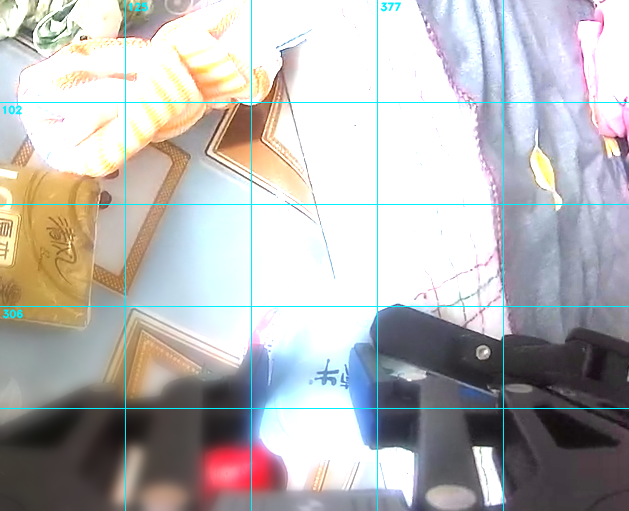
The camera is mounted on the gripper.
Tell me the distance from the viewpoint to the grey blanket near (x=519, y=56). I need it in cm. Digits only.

28.3

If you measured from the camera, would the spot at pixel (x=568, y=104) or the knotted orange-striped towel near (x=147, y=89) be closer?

knotted orange-striped towel near (x=147, y=89)

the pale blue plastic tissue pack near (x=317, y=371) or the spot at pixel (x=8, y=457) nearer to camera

spot at pixel (x=8, y=457)

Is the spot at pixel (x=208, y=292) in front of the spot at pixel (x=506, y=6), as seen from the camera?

yes

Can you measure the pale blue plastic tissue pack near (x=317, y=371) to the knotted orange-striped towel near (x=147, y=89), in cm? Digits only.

11.1

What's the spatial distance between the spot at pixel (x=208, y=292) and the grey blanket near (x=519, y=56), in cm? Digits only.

24.6

